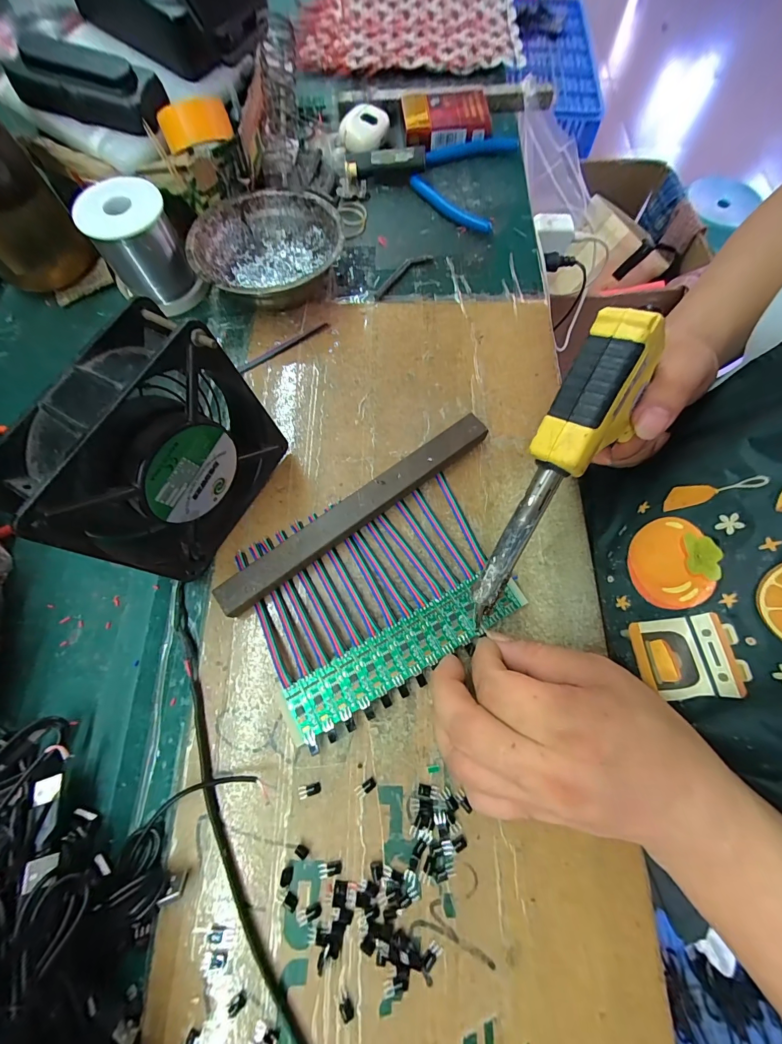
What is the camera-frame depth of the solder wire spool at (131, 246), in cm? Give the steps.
Edge pixels: (97, 182), (194, 306)
True size across the view ~ 13.2 cm
Size in pixels = sqrt((194 - 97)**2 + (306 - 182)**2) = 157 px
Focal length ~ 380 px
Depth = focal length * true size / size in pixels = 380 * 13.2 / 157 = 31.9 cm
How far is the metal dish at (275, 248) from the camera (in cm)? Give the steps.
Edge pixels: (185, 245), (343, 245)
True size across the view ~ 13.7 cm
Size in pixels = 343 - 185 = 158 px
Depth = focal length * true size / size in pixels = 380 * 13.7 / 158 = 32.9 cm
